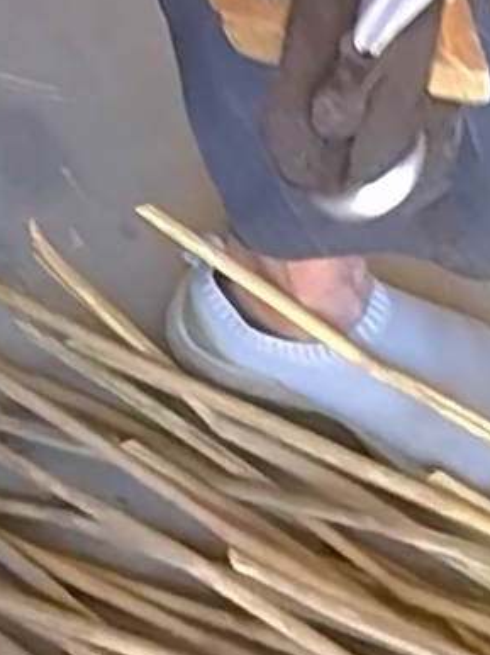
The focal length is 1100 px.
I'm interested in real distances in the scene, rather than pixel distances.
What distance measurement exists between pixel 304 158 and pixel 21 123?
644 millimetres

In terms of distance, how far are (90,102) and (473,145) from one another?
419mm

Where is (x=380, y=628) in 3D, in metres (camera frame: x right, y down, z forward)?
(0.074, 0.160, 0.627)

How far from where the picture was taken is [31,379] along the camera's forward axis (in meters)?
0.721

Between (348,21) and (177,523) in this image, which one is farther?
(177,523)

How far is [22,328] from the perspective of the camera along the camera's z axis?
73.2cm

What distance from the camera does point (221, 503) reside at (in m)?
0.656

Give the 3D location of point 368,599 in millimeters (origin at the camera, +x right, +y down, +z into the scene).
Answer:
(68, 147, 634)

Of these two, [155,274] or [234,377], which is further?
[155,274]

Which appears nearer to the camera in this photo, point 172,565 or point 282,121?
point 282,121

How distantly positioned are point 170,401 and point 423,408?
159 millimetres

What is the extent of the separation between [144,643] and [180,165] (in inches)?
13.40

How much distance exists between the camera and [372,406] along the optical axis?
644 mm

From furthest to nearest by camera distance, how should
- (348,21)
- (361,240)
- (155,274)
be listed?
(155,274)
(361,240)
(348,21)

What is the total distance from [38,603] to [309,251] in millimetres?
243

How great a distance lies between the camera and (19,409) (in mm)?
706

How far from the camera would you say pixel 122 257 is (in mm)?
767

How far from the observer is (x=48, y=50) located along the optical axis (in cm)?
84.6

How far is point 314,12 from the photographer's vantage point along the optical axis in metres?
0.207

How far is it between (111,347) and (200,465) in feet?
0.293

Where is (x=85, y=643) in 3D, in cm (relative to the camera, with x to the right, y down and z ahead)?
(-8.4, 16.6, 62.6)

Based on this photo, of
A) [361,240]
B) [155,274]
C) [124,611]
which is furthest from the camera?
[155,274]

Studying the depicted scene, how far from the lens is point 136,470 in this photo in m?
0.662
